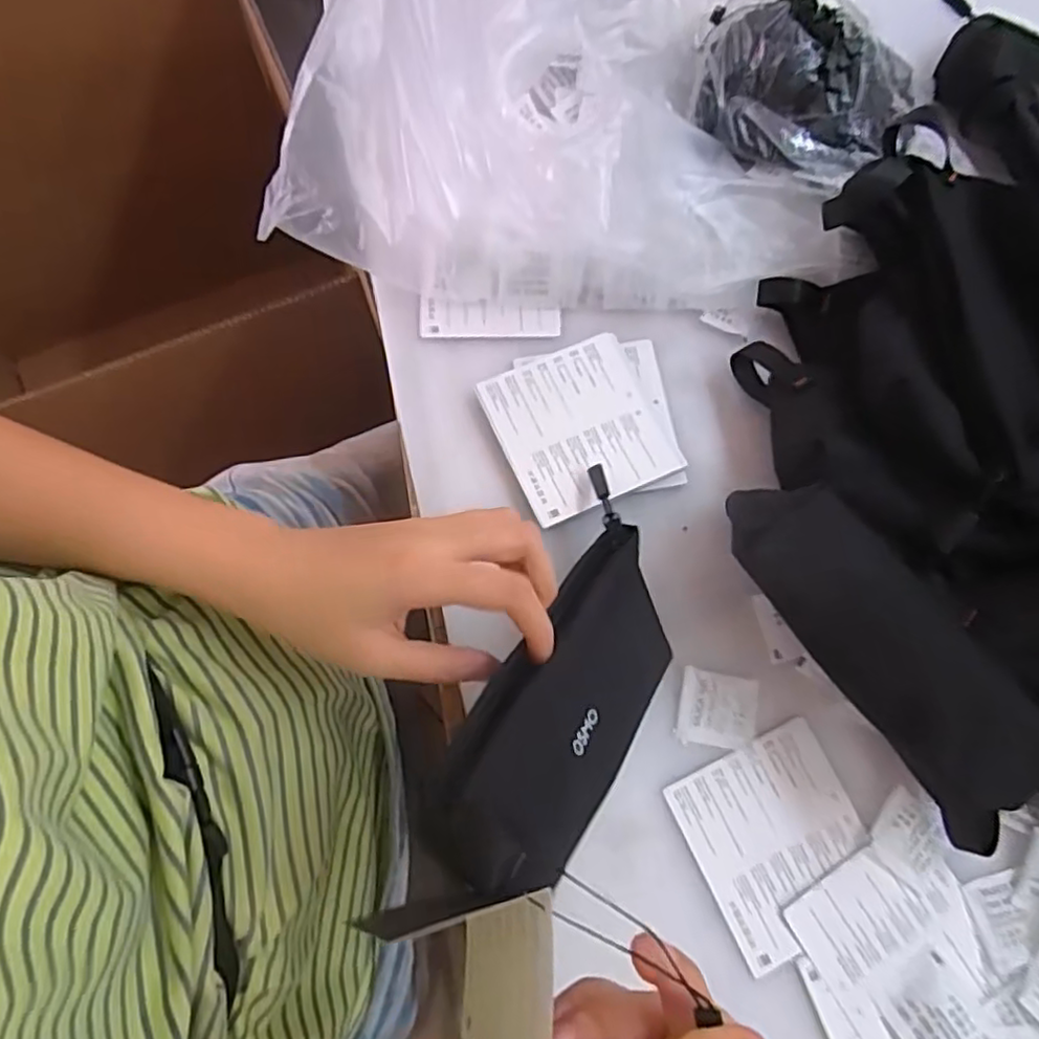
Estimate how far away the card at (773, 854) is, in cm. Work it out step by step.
Edge pixels: (693, 772), (793, 960)
True size ≈ 11.3 cm
Size in pixels = √((793 − 693)² + (960 − 772)²) = 213 px
Focal length ≈ 700 px
Depth = focal length × true size / size in pixels = 700 × 11.3 / 213 = 37.1 cm
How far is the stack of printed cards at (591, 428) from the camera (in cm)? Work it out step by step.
Edge pixels: (545, 353), (614, 498)
True size ≈ 9.6 cm
Size in pixels = √((614 − 545)² + (498 − 353)²) = 161 px
Depth = focal length × true size / size in pixels = 700 × 9.6 / 161 = 41.7 cm
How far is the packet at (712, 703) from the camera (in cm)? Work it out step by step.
Edge pixels: (679, 702), (757, 714)
True size ≈ 4.3 cm
Size in pixels = √((757 − 679)² + (714 − 702)²) = 79 px
Depth = focal length × true size / size in pixels = 700 × 4.3 / 79 = 38.1 cm
